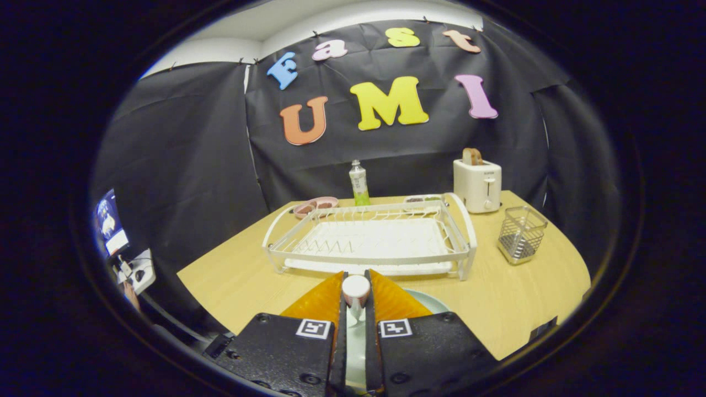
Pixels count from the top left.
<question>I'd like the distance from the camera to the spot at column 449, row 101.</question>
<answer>It's roughly 0.638 m from the lens.</answer>
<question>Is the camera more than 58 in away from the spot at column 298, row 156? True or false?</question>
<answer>false</answer>
